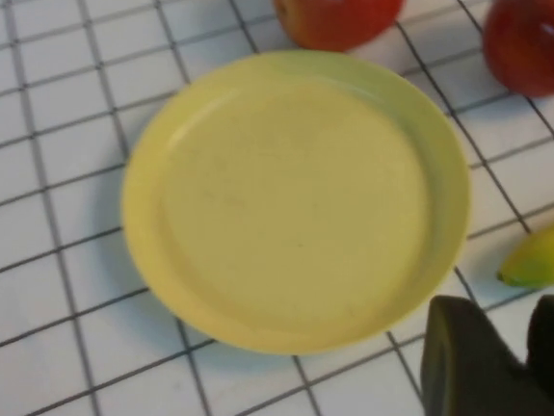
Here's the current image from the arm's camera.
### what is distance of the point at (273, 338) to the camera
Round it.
The picture puts the point at (273, 338) at a depth of 0.29 metres.

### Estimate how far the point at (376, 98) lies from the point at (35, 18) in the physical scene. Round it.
From the point at (35, 18) to the point at (376, 98) it is 0.24 metres.

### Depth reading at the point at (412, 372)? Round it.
The range from the camera to the point at (412, 372) is 0.29 metres.

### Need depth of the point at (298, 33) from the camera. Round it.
In camera coordinates, the point at (298, 33) has a depth of 0.35 metres.

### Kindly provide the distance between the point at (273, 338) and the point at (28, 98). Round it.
The point at (273, 338) and the point at (28, 98) sit about 0.22 metres from each other.

